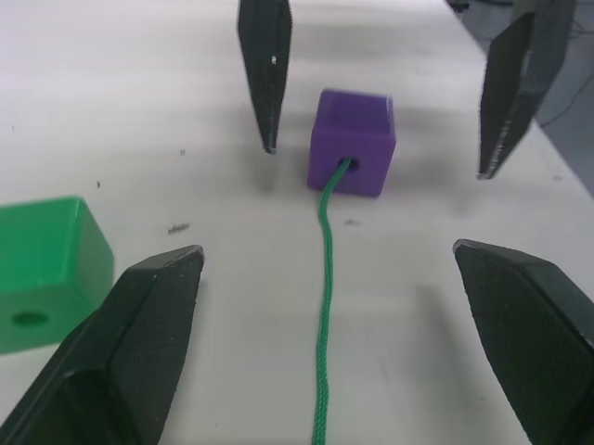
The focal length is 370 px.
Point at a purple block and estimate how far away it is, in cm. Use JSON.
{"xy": [354, 127], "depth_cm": 12.7}
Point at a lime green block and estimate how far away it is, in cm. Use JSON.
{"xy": [57, 257], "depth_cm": 8.7}
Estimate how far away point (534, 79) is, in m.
0.112
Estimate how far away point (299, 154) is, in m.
0.158
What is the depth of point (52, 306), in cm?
8.8
